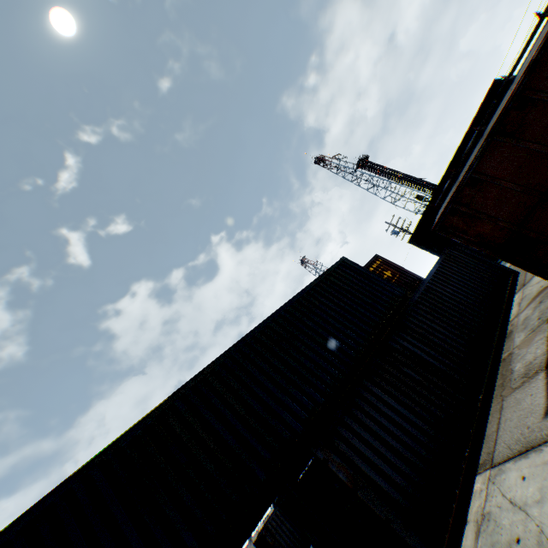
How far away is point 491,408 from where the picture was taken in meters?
7.02

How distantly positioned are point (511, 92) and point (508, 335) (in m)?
7.14

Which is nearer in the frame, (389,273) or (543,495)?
(543,495)

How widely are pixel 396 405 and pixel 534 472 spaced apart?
2707 mm

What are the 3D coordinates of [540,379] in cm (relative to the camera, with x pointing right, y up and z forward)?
(568, -225, 583)

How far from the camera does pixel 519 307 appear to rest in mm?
9531

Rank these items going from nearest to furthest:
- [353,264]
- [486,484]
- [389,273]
[486,484] → [353,264] → [389,273]

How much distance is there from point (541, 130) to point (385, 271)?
10.1 metres

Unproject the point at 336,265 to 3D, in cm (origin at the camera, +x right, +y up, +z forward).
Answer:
(248, 36, 1094)

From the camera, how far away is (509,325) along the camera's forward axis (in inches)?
367

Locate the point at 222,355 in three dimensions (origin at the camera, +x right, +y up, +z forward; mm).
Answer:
(-1377, -2173, 7281)

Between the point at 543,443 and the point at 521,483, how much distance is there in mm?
760

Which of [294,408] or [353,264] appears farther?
[353,264]

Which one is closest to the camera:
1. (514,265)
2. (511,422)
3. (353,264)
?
(511,422)

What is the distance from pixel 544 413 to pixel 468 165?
560 centimetres

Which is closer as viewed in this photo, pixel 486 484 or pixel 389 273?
pixel 486 484

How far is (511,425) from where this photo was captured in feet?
19.0

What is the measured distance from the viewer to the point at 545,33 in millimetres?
5254

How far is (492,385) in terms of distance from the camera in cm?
769

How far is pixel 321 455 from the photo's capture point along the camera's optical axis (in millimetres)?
5812

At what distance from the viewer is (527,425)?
209 inches

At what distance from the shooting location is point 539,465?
14.6 ft

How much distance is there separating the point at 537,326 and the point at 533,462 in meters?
4.36
